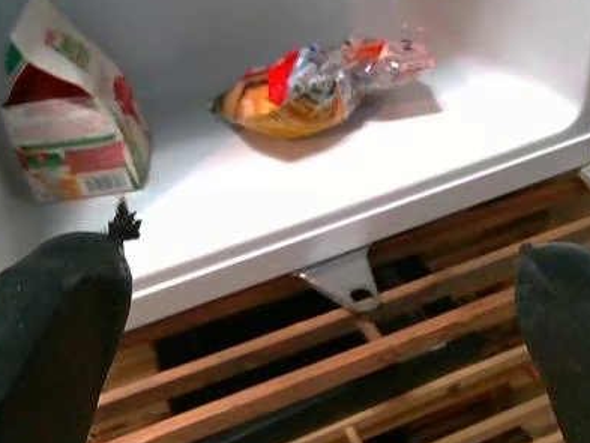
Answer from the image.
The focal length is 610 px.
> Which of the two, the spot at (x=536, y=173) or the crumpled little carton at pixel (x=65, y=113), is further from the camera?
the spot at (x=536, y=173)
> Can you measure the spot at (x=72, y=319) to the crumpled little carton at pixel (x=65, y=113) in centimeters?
approximately 29.0cm
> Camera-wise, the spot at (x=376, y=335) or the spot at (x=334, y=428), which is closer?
the spot at (x=376, y=335)
